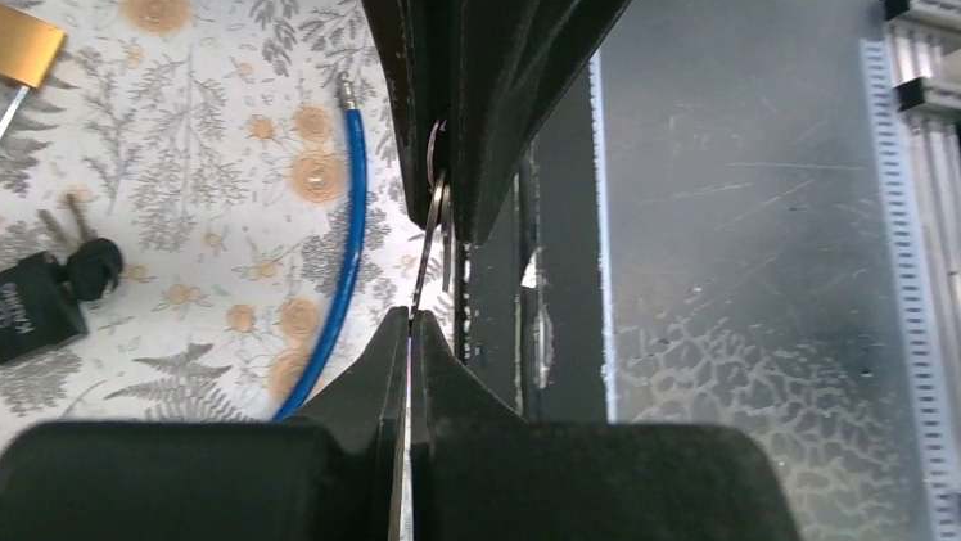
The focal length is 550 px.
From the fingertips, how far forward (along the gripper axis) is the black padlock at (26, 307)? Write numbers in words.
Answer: Ninety-nine millimetres
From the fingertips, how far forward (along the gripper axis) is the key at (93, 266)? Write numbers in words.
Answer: One hundred thirty millimetres
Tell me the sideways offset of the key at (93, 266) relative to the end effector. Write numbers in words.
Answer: Two hundred one millimetres to the left
